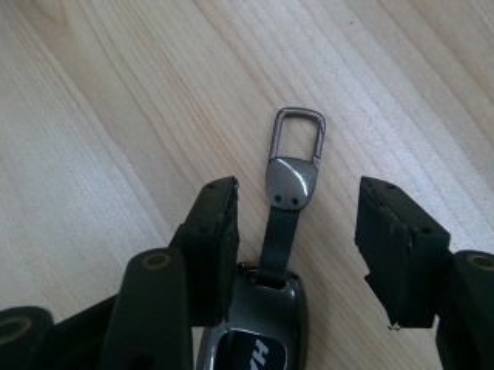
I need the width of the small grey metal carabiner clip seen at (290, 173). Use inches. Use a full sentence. The width of the small grey metal carabiner clip seen at (290, 173) is 0.8 inches.
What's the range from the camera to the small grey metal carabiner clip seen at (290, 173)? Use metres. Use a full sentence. In camera coordinates, the small grey metal carabiner clip seen at (290, 173) has a depth of 0.134 metres.
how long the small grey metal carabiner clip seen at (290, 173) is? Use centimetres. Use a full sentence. The true length of the small grey metal carabiner clip seen at (290, 173), not its pixel size, is 4.2 centimetres.
